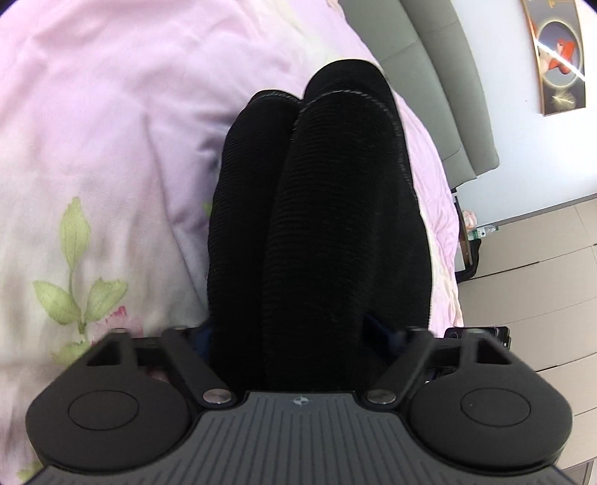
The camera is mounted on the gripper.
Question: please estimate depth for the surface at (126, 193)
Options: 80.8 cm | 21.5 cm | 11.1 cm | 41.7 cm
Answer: 11.1 cm

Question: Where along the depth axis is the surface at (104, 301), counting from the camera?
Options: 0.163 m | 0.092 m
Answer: 0.092 m

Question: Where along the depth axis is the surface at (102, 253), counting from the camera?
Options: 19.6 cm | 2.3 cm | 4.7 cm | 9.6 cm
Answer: 9.6 cm

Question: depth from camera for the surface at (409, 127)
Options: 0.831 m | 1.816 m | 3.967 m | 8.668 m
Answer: 0.831 m

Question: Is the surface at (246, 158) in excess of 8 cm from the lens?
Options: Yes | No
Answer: Yes

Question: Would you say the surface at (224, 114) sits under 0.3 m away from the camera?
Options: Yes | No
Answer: Yes

